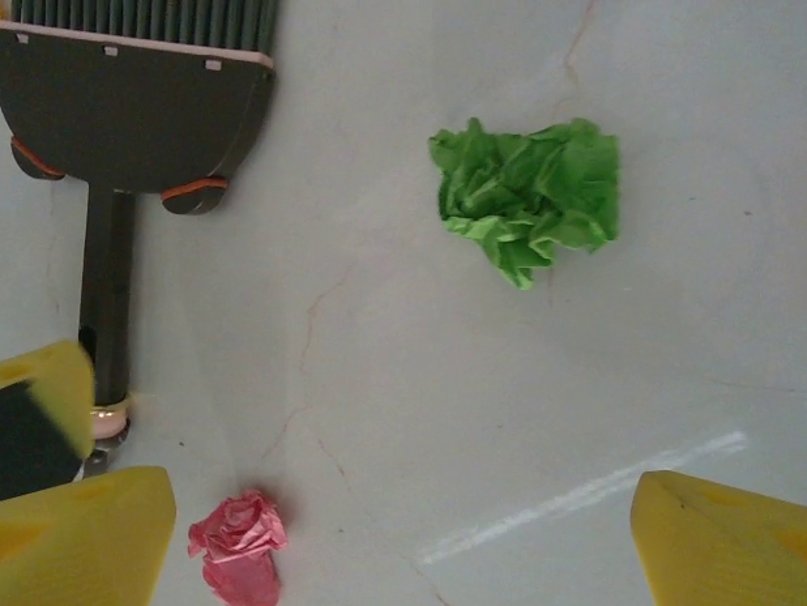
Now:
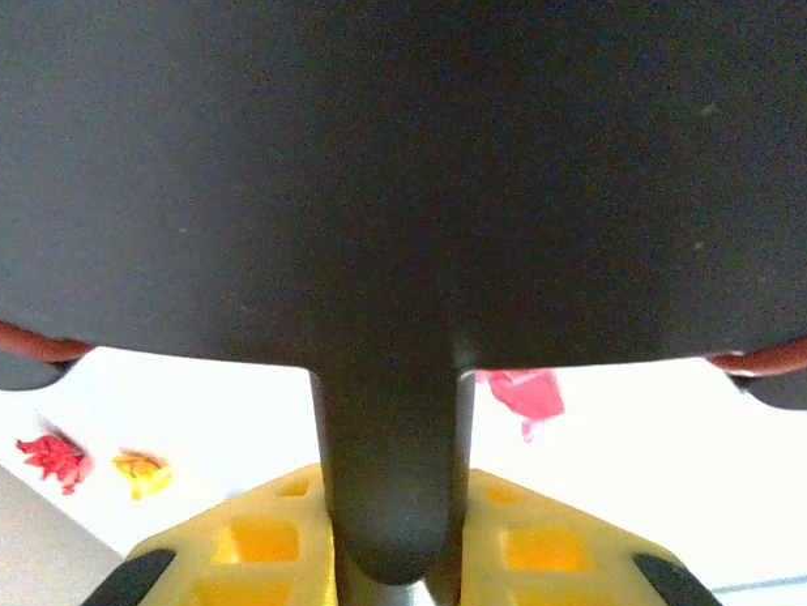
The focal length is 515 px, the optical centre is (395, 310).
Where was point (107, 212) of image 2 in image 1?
out of view
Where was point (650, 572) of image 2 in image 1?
on the gripper
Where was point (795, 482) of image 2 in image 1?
out of view
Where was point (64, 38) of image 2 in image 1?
out of view
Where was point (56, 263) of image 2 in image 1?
out of view
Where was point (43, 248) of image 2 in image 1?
out of view
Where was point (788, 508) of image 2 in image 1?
out of view
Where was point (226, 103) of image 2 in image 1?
out of view
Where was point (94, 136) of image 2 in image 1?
out of view
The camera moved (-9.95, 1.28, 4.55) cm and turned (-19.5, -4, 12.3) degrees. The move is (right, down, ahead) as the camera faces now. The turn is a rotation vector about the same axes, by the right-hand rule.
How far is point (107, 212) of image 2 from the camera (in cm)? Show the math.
Match in image 1: out of view, so can't triangulate
Estimated depth ≈ 4.8 cm
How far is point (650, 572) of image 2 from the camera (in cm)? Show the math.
Match in image 1: it moves with the camera, so can't triangulate
Estimated depth ≈ 6.0 cm
